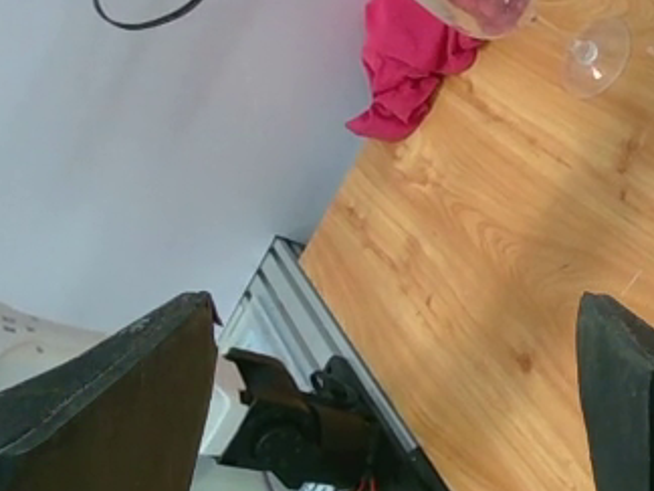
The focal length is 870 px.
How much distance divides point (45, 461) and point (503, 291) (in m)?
0.60

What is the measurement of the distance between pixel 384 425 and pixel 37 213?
15.88 inches

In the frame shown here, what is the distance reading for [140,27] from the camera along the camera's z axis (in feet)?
2.68

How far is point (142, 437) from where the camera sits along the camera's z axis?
114 mm

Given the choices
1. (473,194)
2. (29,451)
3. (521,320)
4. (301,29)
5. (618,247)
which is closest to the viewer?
(29,451)

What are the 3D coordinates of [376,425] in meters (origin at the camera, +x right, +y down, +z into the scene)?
(0.044, 0.149, 0.733)

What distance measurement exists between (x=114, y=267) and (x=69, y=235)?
6.0 centimetres

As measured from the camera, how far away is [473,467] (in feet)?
2.11

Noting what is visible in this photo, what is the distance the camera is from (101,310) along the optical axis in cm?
96.0

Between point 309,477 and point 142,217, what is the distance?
1.174 ft

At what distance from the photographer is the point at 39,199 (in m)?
0.87

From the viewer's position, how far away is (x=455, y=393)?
68.4 cm

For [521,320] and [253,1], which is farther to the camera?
[253,1]

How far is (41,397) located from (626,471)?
71 mm

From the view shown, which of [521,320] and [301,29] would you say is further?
[301,29]

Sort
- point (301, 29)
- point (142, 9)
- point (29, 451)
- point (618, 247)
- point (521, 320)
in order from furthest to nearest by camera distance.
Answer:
1. point (301, 29)
2. point (142, 9)
3. point (521, 320)
4. point (618, 247)
5. point (29, 451)

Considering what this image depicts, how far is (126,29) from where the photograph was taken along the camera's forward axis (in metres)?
0.82

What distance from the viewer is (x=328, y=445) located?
0.69 metres

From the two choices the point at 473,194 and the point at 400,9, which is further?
the point at 400,9

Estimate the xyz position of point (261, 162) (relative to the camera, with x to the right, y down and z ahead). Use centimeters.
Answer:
(-6.7, -8.9, 93.8)

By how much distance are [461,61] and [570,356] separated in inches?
12.30

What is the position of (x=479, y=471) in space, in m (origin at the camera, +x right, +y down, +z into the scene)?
(0.113, 0.165, 0.638)

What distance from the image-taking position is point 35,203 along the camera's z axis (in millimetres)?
875
